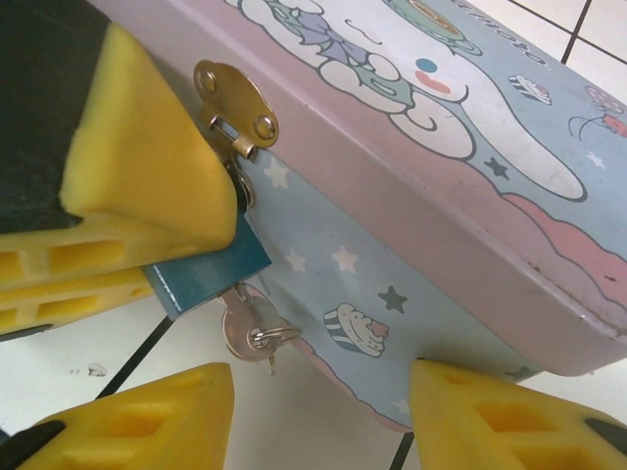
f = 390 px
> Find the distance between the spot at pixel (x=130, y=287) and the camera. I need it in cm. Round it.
7 cm
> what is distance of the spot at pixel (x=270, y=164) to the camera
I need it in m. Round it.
0.08 m
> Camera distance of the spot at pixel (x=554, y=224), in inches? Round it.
3 in
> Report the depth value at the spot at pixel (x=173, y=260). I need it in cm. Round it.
7 cm
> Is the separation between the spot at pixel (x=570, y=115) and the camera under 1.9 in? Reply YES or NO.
NO
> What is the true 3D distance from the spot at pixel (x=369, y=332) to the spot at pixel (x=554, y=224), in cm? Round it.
5 cm
